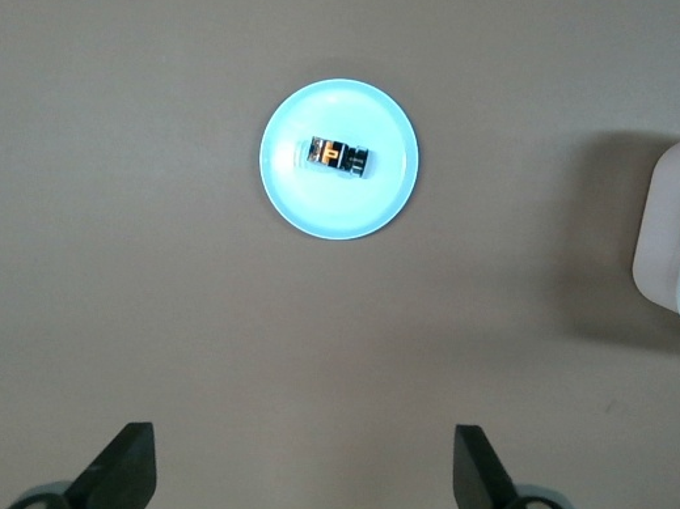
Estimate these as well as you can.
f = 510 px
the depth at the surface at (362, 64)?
Around 23.6 inches
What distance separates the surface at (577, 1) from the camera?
Around 23.0 inches
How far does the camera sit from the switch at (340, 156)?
Around 22.7 inches
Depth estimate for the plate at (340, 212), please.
Around 24.1 inches
